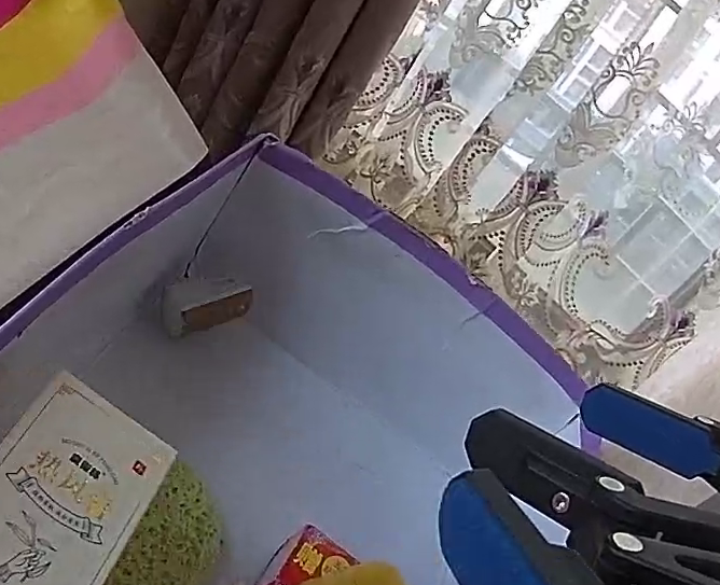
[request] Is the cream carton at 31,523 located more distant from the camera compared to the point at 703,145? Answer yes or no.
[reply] no
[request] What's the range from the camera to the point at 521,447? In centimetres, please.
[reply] around 17 cm
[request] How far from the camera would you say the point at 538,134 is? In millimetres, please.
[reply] around 977 mm
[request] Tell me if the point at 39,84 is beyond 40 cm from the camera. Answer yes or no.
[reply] no
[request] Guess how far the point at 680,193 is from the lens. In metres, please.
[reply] around 0.95 m
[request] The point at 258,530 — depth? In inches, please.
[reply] around 12 in
